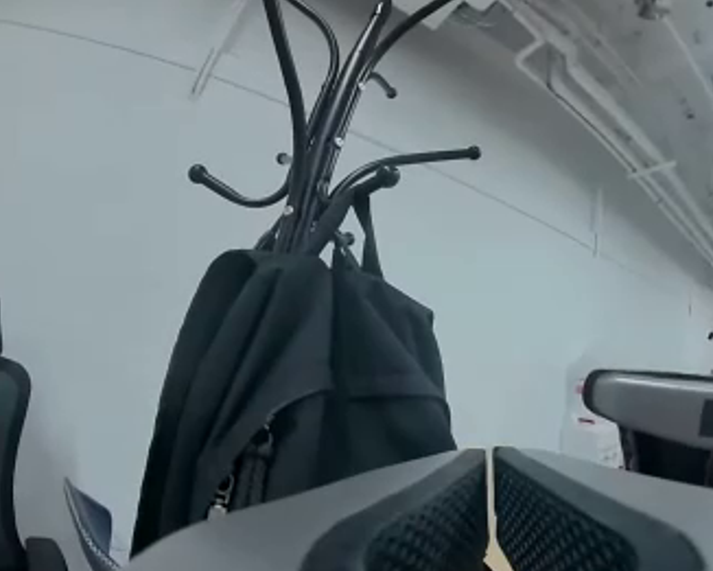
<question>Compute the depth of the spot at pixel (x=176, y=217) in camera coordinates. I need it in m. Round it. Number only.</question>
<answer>1.2</answer>
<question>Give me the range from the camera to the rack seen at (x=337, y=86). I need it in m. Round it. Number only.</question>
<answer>0.4</answer>
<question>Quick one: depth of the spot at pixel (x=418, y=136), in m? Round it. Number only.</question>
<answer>1.6</answer>
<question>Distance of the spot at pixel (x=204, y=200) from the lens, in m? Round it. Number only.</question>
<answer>1.2</answer>
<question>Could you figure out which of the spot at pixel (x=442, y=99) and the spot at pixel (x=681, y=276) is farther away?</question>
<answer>spot at pixel (x=681, y=276)</answer>
